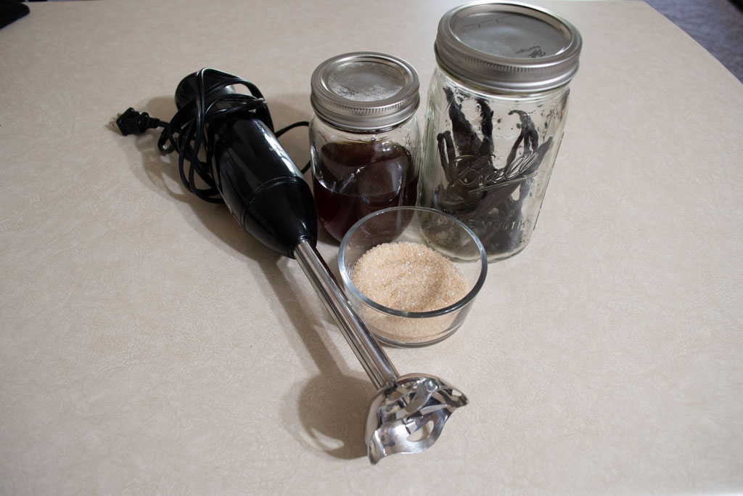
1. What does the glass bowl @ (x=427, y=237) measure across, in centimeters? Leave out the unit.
10.4
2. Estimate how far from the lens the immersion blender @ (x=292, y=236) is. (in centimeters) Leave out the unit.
56.1
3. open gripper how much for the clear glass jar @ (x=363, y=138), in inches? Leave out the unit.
3.1
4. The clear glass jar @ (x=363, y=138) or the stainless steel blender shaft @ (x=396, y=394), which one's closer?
stainless steel blender shaft
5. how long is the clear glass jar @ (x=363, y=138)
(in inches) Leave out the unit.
5.3
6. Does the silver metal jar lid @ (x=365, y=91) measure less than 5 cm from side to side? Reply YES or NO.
NO
